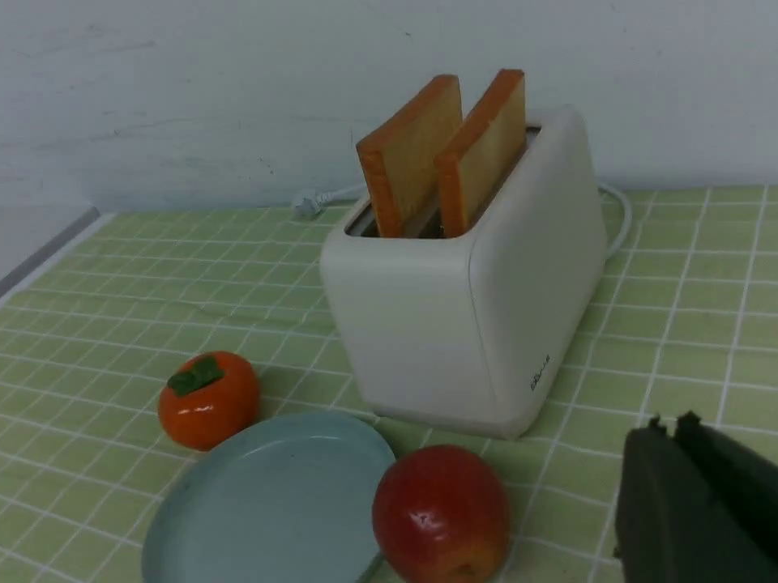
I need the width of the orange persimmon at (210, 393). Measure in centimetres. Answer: My estimate is 8.3 cm.
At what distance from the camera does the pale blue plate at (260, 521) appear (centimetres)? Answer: Maybe 54.6 cm.
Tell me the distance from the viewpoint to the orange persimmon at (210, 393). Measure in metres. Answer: The camera is 0.577 m from the orange persimmon at (210, 393).
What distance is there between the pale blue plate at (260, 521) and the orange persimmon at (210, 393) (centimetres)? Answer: 10.6 cm or so.
